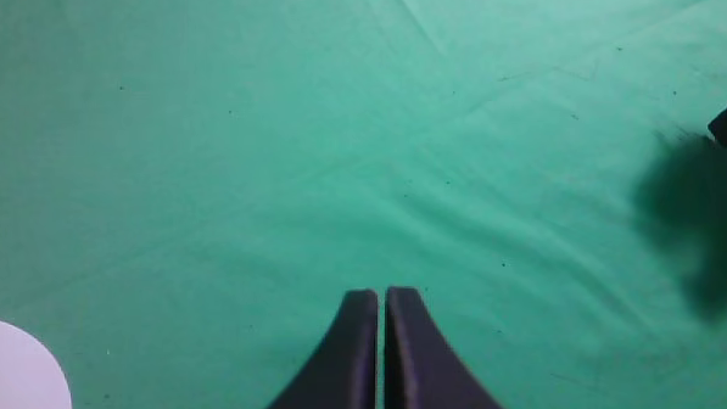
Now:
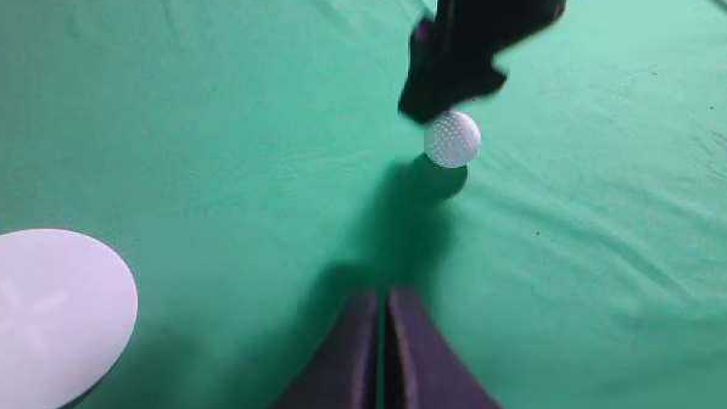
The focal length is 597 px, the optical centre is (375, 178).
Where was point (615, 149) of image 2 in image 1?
[579, 151]
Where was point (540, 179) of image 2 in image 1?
[504, 196]
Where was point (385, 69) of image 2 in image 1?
[329, 52]
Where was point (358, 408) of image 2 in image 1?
on the gripper
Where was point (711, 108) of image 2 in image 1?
[674, 94]
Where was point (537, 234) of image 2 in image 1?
[502, 266]
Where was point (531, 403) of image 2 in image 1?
out of view
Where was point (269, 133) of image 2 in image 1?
[199, 151]
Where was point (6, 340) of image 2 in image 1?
out of view
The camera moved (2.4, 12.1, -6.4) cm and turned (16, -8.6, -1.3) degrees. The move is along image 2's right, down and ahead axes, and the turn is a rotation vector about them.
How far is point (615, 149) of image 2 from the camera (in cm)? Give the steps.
In image 1: (579, 151)
Lens distortion: small
With the camera's turn undone = (579, 151) rotated by (-16, 8.6, 1.3) degrees = (692, 331)
Parallax in y = 331 - 149 = 182 px
Pixels from centre = 331 - 178 = 153 px
Depth = (focal length * move down - pixels from centre * move ahead) / parallax = (597 * 12.1 - 153 * (-6.4)) / 182 = (7223.7 - (-979.2)) / 182 = 8202.9 / 182 = 45.1 cm
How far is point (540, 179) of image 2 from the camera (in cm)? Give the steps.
In image 1: (504, 196)
Lens distortion: small
With the camera's turn undone = (504, 196) rotated by (-16, 8.6, 1.3) degrees = (609, 379)
Parallax in y = 379 - 179 = 200 px
Pixels from centre = 379 - 178 = 201 px
Depth = (focal length * move down - pixels from centre * move ahead) / parallax = (597 * 12.1 - 201 * (-6.4)) / 200 = (7223.7 - (-1286.4)) / 200 = 8510.1 / 200 = 42.6 cm
